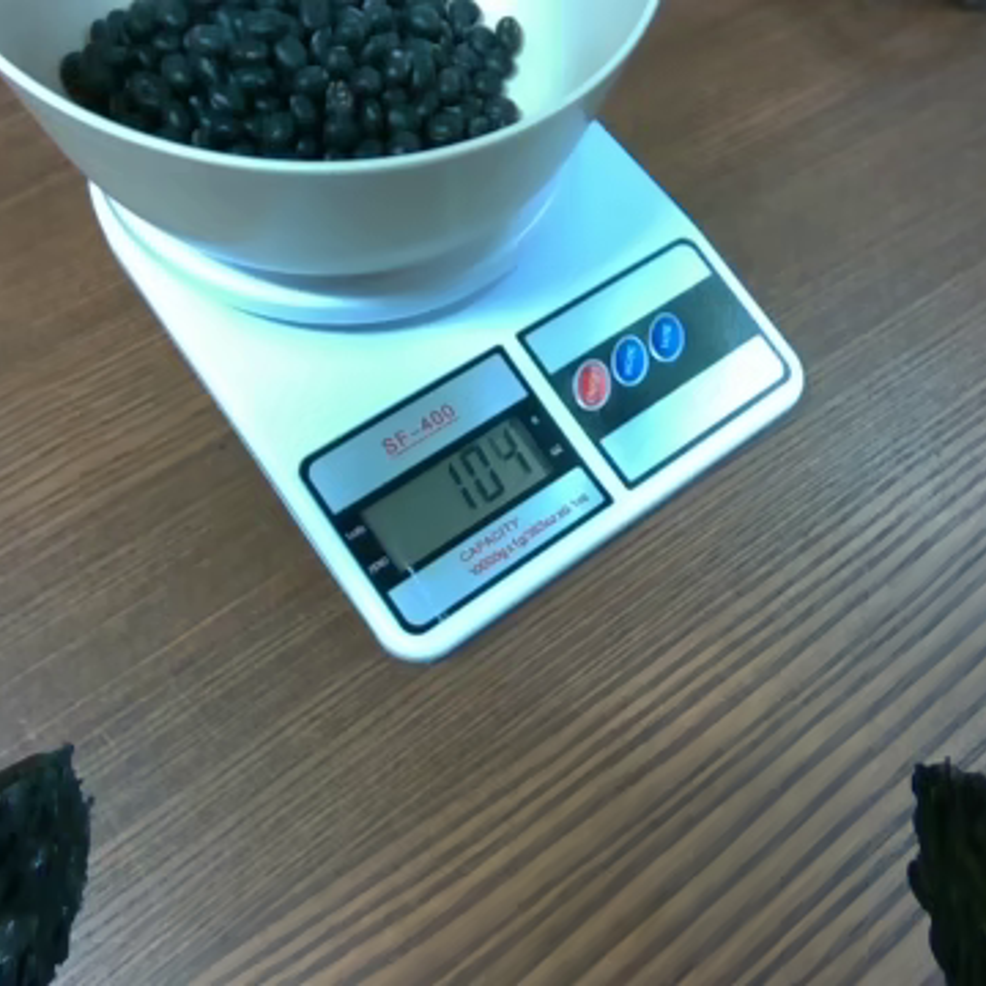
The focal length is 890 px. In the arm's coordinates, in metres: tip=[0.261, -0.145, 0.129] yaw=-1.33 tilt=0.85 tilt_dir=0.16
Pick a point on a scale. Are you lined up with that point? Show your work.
Scale: at (472, 428)
Spot straight below the gripper: (462, 839)
Error right in the image ≈ -0.002 m
Error up in the image ≈ 0.105 m
Image right, in the arm's axes = (cos(yaw), sin(yaw)) = (cos(-1.33), sin(-1.33)) = (0.238, -0.971)
Image up, in the arm's axes = (-sin(yaw), cos(yaw)) = (0.971, 0.238)
Move = error right * image right + error up * image up = -0.002 * (0.238, -0.971) + 0.105 * (0.971, 0.238) = (0.101, 0.027) m
Goal = tip + move = (0.261, -0.145) + (0.101, 0.027) = (0.362, -0.118) m
Distance to move = sqrt(0.101^2 + 0.027^2) = 0.105 m
Lined up (within 0.02 m)? 0.105 >= 0.02, so no
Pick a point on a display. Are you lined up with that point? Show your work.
Display: at (458, 491)
Spot straight below the gripper: (462, 839)
Error right in the image ≈ -0.004 m
Error up in the image ≈ 0.087 m
Image right, in the arm's axes = (cos(yaw), sin(yaw)) = (cos(-1.33), sin(-1.33)) = (0.238, -0.971)
Image up, in the arm's axes = (-sin(yaw), cos(yaw)) = (0.971, 0.238)
Move = error right * image right + error up * image up = -0.004 * (0.238, -0.971) + 0.087 * (0.971, 0.238) = (0.084, 0.025) m
Goal = tip + move = (0.261, -0.145) + (0.084, 0.025) = (0.345, -0.120) m
Distance to move = sqrt(0.084^2 + 0.025^2) = 0.088 m
Lined up (within 0.02 m)? 0.088 >= 0.02, so no
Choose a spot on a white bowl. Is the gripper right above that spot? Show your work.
White bowl: at (288, 217)
Spot straight below the gripper: (462, 839)
Error right in the image ≈ -0.044 m
Error up in the image ≈ 0.118 m
Image right, in the arm's axes = (cos(yaw), sin(yaw)) = (cos(-1.33), sin(-1.33)) = (0.238, -0.971)
Image up, in the arm's axes = (-sin(yaw), cos(yaw)) = (0.971, 0.238)
Move = error right * image right + error up * image up = -0.044 * (0.238, -0.971) + 0.118 * (0.971, 0.238) = (0.104, 0.071) m
Goal = tip + move = (0.261, -0.145) + (0.104, 0.071) = (0.365, -0.074) m
Distance to move = sqrt(0.104^2 + 0.071^2) = 0.126 m
Lined up (within 0.02 m)? 0.126 >= 0.02, so no
